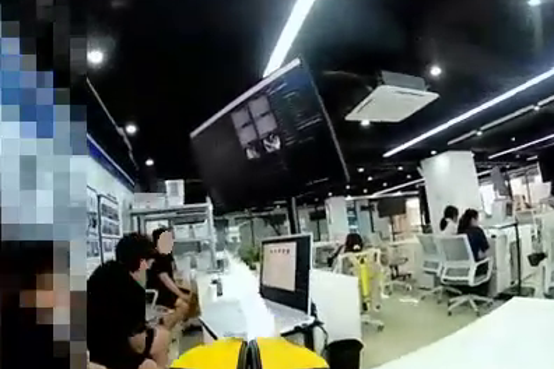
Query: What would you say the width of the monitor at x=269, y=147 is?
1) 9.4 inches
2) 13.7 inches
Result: 2
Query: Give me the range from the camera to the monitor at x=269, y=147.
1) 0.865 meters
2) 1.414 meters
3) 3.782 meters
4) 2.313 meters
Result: 1
